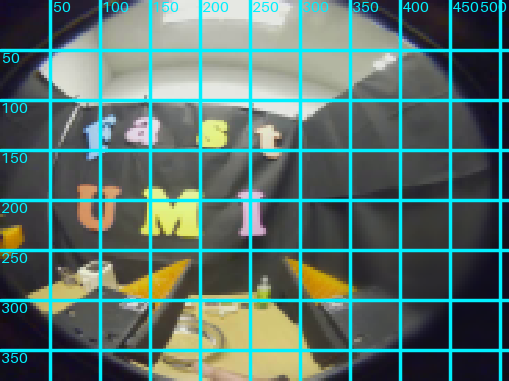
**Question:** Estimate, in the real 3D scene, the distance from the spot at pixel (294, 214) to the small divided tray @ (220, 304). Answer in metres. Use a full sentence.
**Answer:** The actual distance between the spot at pixel (294, 214) and the small divided tray @ (220, 304) is close to 0.759 metres.

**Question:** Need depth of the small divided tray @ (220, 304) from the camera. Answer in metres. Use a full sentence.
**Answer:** Looking through the camera, the small divided tray @ (220, 304) is about 0.610 metres away.

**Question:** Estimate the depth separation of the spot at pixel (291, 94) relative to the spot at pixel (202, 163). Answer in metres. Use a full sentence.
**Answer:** The spot at pixel (291, 94) sits deeper in the scene than the spot at pixel (202, 163), by 1.212 metres.

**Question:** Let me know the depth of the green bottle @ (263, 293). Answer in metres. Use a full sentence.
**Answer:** The depth at the green bottle @ (263, 293) is 0.599 metres.

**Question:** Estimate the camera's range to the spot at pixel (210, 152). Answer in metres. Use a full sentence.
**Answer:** From the viewpoint of this photo, the spot at pixel (210, 152) is 1.088 metres away.

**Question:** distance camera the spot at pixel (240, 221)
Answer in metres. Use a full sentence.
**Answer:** The spot at pixel (240, 221) has a depth from the camera of 0.999 metres.

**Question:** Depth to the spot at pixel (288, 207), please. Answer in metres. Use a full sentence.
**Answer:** The camera's distance to the spot at pixel (288, 207) comes out to 1.112 metres.

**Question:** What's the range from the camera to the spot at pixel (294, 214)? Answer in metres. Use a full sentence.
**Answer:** In camera coordinates, the spot at pixel (294, 214) has a depth of 1.097 metres.

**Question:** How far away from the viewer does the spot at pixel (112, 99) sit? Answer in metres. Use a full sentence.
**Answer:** From the viewpoint of this photo, the spot at pixel (112, 99) is 1.145 metres away.

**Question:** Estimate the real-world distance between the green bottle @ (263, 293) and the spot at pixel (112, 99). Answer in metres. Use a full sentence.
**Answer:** Measured point to point, the green bottle @ (263, 293) and the spot at pixel (112, 99) are 2.427 metres apart.

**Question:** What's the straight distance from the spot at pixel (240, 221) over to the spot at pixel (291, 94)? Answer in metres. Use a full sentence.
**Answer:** The spot at pixel (291, 94) lies at a distance from the spot at pixel (240, 221) of about 2.415 metres.

